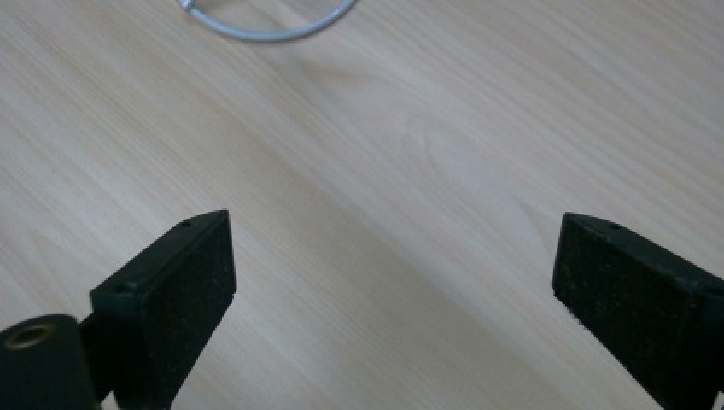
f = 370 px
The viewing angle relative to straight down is 12°.
